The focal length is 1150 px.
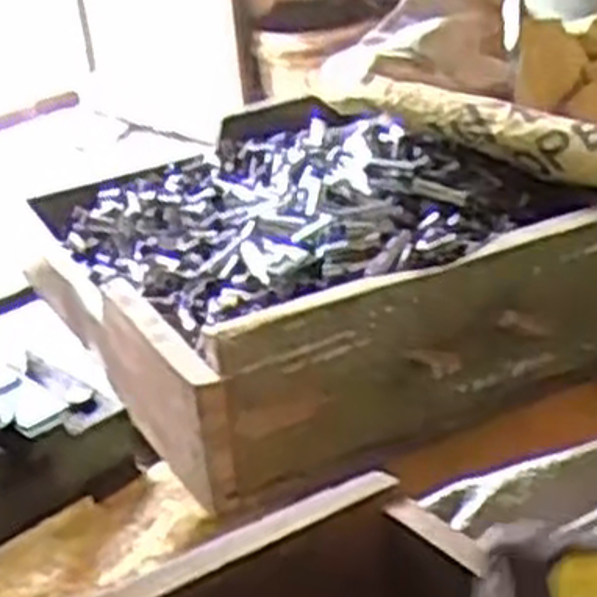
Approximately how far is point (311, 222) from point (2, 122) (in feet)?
6.482

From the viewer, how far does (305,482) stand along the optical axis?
2.282ft

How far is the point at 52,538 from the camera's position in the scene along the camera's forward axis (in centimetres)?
66.5

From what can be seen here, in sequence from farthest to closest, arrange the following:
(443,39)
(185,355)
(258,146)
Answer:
(258,146) → (443,39) → (185,355)

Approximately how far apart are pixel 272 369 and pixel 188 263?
0.210m

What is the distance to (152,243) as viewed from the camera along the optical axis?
907mm

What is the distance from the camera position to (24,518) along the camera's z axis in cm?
68.5

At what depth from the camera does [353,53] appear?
88.2 centimetres

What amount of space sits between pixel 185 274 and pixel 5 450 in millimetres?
200

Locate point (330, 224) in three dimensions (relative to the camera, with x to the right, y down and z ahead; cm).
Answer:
(2.1, -4.8, 74.9)

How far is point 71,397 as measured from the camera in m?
0.734

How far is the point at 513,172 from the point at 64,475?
362 millimetres

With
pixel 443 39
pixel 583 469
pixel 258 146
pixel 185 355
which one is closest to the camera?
pixel 583 469

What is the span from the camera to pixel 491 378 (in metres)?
0.731

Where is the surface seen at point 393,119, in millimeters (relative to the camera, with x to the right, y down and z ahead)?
(70, -132, 845)

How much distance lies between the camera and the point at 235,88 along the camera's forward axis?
229.7cm

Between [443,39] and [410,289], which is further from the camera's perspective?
[443,39]

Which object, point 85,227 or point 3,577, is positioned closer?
point 3,577

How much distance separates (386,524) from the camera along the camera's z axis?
509mm

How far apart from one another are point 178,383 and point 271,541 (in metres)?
0.175

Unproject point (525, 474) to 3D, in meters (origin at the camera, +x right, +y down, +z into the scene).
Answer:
(0.113, 0.088, 0.572)

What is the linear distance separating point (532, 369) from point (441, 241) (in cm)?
10.3
